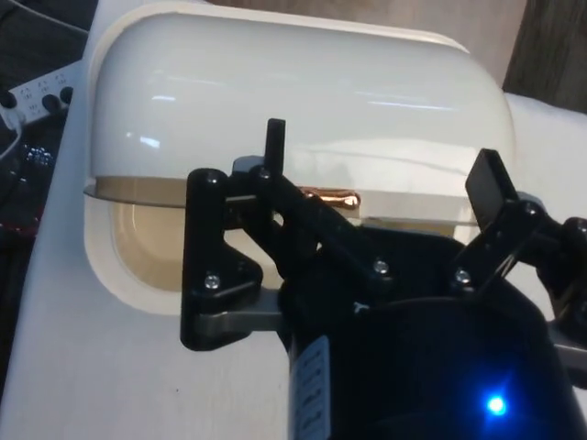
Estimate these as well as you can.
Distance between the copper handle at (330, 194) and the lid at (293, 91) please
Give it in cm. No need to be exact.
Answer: About 7 cm.
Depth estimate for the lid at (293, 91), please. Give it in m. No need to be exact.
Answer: About 0.37 m.
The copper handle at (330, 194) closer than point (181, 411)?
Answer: Yes.
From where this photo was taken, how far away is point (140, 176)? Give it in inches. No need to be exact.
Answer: About 14 in.
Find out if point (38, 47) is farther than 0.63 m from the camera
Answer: Yes.
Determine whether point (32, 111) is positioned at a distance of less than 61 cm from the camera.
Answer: No.
